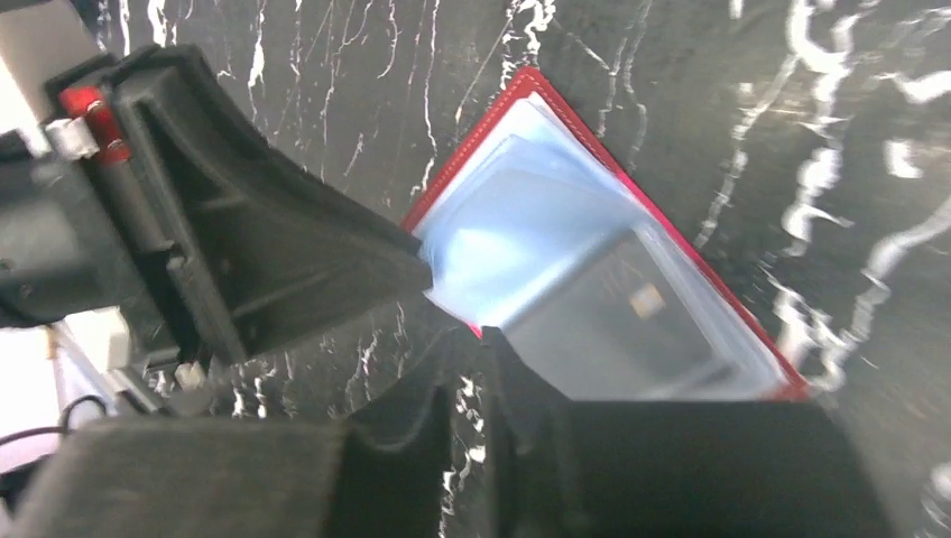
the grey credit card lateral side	Right
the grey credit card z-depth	188 millimetres
